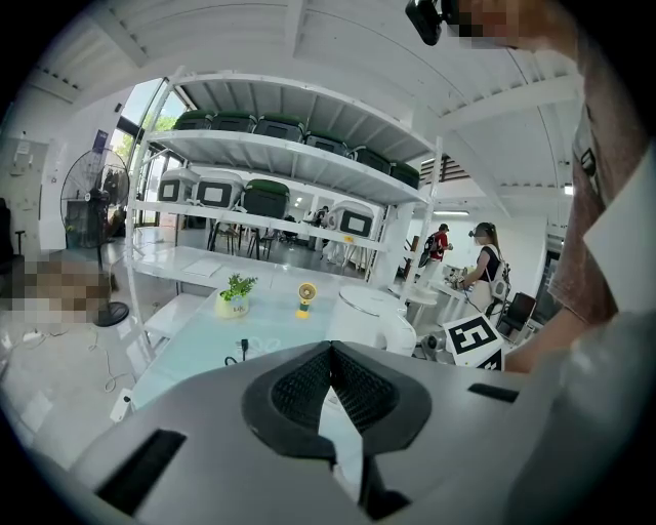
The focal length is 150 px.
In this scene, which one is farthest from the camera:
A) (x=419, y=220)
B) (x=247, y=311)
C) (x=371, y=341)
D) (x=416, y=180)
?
(x=419, y=220)

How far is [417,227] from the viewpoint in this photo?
15.275 ft

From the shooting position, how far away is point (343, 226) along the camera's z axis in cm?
105.7

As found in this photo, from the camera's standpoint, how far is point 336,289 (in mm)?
1123

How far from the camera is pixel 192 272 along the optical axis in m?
0.73

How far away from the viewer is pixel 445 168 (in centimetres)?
333.3

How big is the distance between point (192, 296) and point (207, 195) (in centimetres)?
92.2

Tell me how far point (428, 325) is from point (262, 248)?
11.651 feet

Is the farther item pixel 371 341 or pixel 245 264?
pixel 245 264

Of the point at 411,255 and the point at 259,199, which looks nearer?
the point at 259,199

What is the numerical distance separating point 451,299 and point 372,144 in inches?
97.30

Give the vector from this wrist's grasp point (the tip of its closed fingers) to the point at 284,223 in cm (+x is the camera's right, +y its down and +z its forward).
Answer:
(-23.4, -26.9, 67.8)

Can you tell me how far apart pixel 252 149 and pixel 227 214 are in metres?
0.48

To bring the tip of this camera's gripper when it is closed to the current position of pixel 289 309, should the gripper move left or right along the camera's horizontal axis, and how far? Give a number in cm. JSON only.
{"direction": "left", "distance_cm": 18.4}

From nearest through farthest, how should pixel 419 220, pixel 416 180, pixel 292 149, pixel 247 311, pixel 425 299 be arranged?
pixel 247 311
pixel 292 149
pixel 416 180
pixel 425 299
pixel 419 220

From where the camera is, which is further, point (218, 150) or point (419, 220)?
point (419, 220)

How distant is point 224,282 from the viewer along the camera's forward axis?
0.77 metres

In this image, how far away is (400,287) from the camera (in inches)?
58.74

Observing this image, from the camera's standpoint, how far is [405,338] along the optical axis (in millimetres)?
175

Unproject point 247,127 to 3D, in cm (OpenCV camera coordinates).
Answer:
(-47.8, -81.8, 68.8)

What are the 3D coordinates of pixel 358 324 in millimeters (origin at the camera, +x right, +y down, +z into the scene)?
(48, 95, 230)

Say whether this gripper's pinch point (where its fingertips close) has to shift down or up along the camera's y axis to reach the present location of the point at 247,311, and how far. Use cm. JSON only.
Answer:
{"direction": "down", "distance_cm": 14.2}

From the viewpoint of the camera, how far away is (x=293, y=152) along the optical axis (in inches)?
28.38

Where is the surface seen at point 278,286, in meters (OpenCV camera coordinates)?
(-0.299, 0.141, 0.913)

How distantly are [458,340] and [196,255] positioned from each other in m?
1.48

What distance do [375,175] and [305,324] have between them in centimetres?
89.9

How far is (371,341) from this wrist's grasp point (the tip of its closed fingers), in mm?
147
